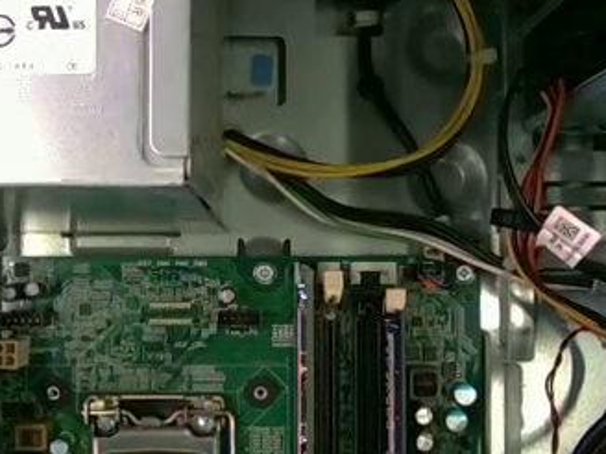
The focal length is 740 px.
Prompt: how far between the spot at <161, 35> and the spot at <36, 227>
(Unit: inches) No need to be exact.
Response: Approx. 5 inches

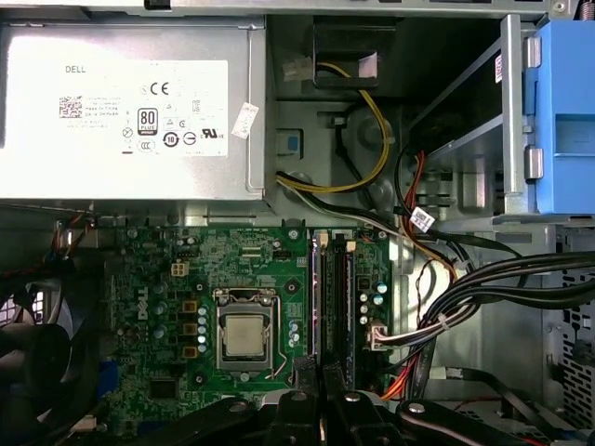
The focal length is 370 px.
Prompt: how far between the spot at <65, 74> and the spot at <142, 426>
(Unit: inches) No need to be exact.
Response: Approx. 10 inches

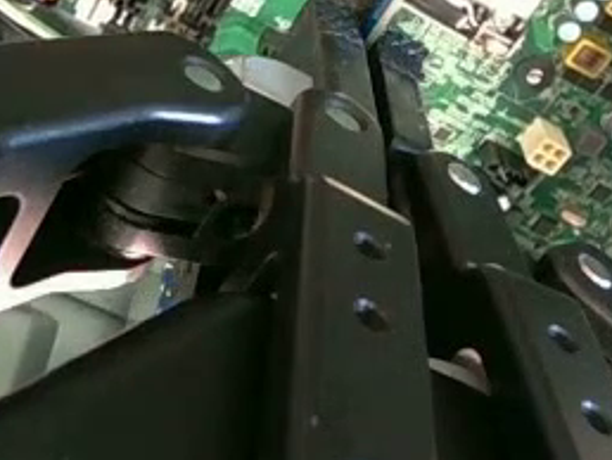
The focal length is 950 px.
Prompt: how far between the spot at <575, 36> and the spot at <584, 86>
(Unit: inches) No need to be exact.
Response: Approx. 1 inch

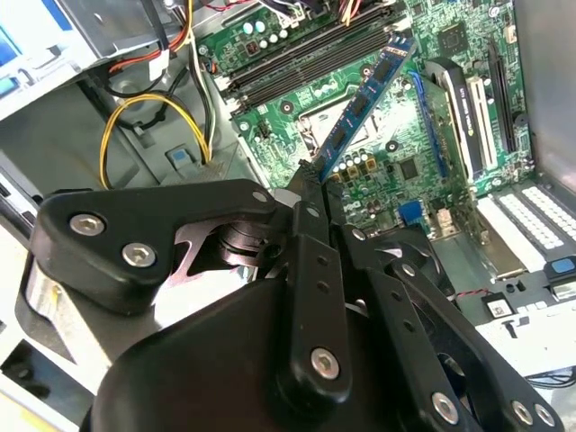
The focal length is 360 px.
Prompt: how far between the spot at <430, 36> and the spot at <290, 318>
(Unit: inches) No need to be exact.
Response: Approx. 12 inches

